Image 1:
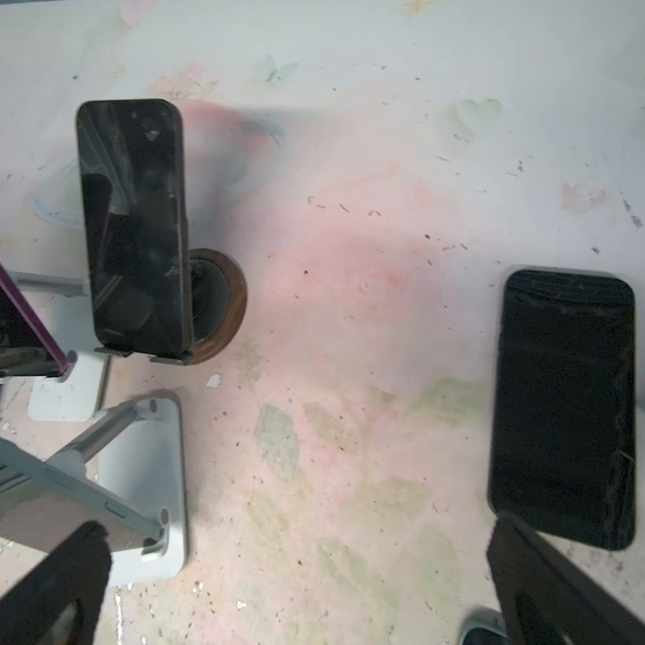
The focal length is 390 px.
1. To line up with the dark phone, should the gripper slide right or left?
Right
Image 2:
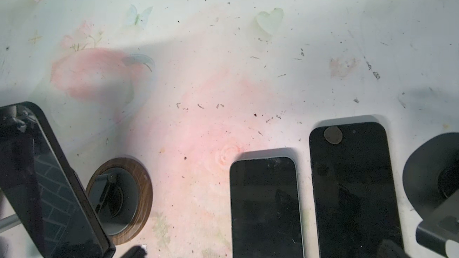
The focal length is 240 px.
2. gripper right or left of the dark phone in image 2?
Right
